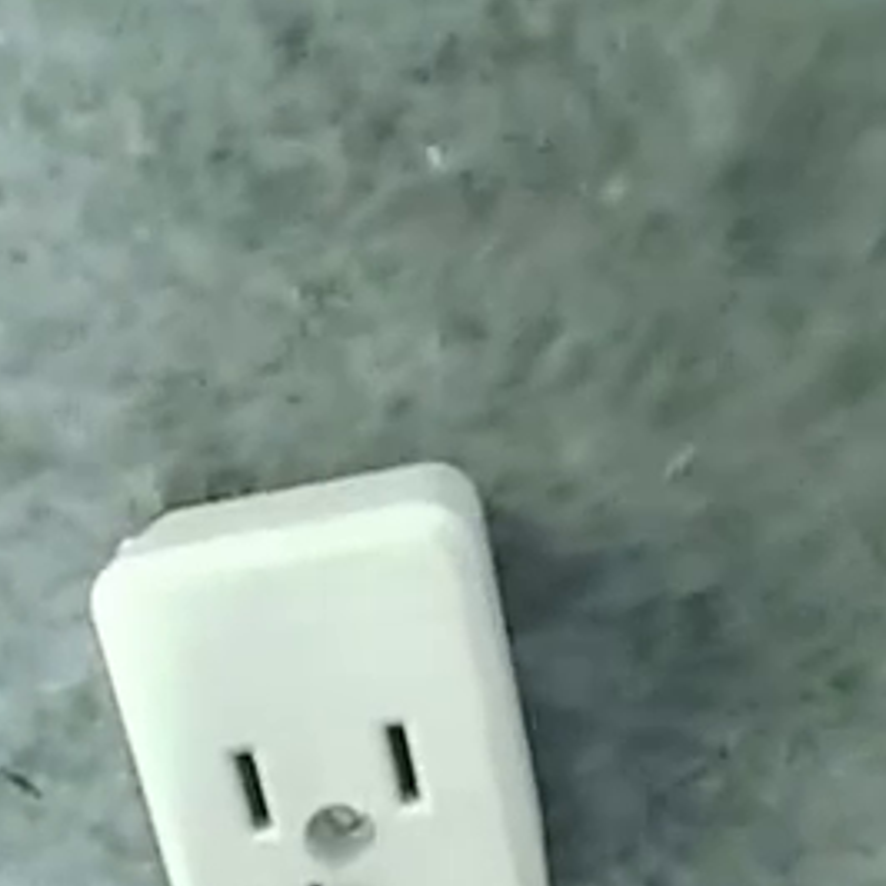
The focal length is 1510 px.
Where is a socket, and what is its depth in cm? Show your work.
Location: (321, 761)
Opposite edges: (153, 827), (526, 754)
Apparent size = sqrt((526 - 153)^2 + (827 - 754)^2) = 380 px
Actual size ≈ 2.8 cm
Distance = focal length * actual size / apparent size = 1510 * 2.8 / 380 = 11.1 cm
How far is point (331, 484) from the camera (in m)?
0.112
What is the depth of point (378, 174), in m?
0.107
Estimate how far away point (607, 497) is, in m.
0.114
